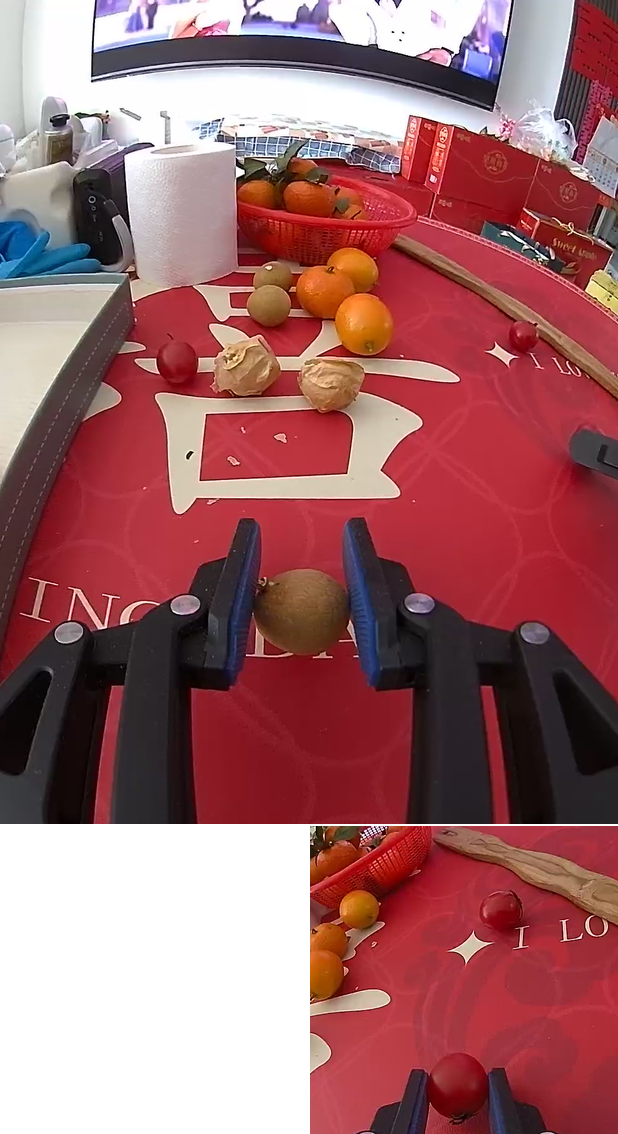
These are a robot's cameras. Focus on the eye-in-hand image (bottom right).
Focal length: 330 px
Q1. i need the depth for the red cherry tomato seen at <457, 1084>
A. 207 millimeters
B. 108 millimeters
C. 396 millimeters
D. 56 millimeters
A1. B.

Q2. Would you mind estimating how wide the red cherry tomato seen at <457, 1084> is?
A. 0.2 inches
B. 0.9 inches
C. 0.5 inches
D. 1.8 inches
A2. B.

